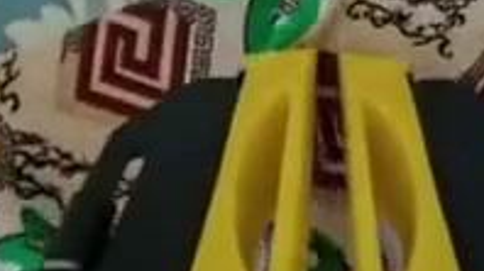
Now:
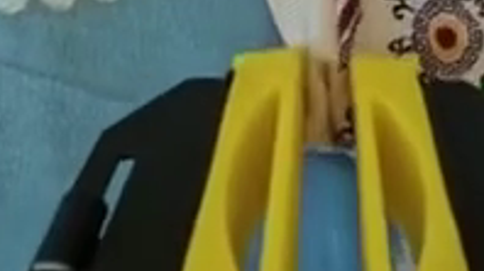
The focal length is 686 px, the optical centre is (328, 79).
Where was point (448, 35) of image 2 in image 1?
out of view
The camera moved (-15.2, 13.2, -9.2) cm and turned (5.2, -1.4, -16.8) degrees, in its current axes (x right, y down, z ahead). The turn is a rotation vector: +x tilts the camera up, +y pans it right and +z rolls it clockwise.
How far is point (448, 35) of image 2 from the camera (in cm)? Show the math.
In image 1: out of view, so can't triangulate
Estimated depth ≈ 23.4 cm
